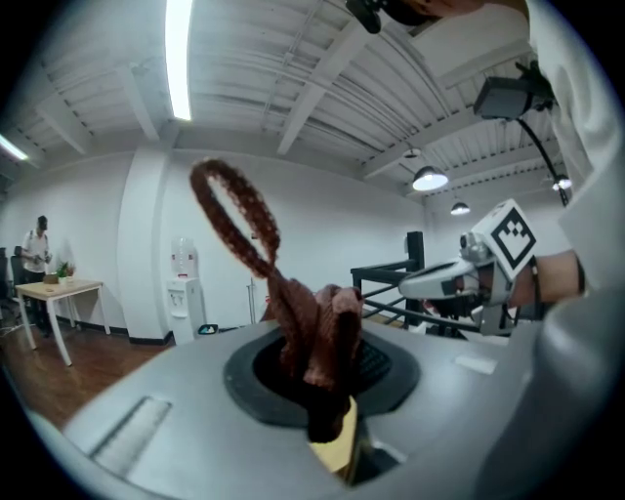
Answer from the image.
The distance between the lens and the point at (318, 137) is 2.03m.
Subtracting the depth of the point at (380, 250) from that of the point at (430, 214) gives 1.32m.
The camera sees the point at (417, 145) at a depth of 1.78m.
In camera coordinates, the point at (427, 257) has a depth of 4.26m.
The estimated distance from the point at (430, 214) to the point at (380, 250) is 3.13m.
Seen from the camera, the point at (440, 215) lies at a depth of 4.03m.
